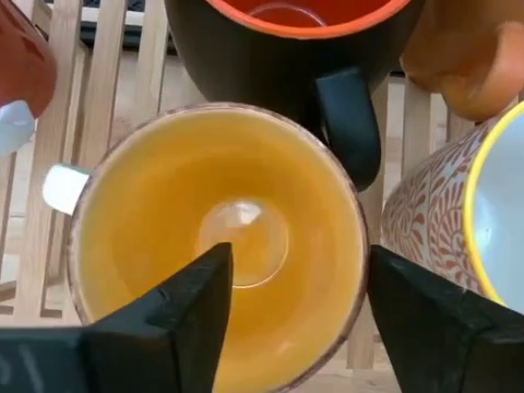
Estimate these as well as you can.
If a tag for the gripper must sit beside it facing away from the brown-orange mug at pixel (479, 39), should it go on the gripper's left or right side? Left.
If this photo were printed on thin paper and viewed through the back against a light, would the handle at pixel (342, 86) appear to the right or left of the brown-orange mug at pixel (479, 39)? Right.
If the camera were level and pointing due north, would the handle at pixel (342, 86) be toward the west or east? East.
